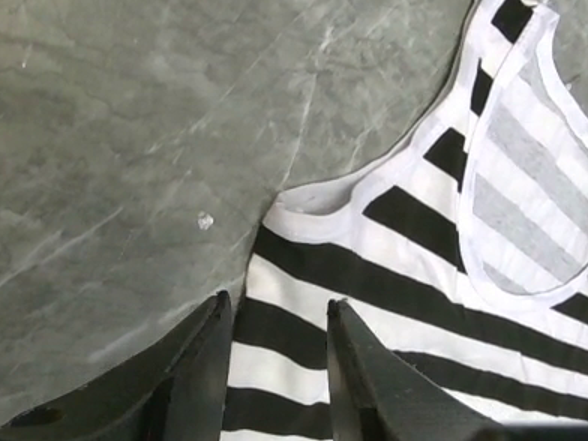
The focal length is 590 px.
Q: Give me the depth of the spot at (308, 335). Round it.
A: Approximately 27 cm
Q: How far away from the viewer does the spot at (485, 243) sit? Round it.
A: Approximately 34 cm
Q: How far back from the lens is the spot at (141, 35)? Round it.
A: Approximately 20 cm
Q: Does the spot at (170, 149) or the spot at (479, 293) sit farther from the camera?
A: The spot at (479, 293)
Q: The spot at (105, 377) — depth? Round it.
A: Approximately 9 cm
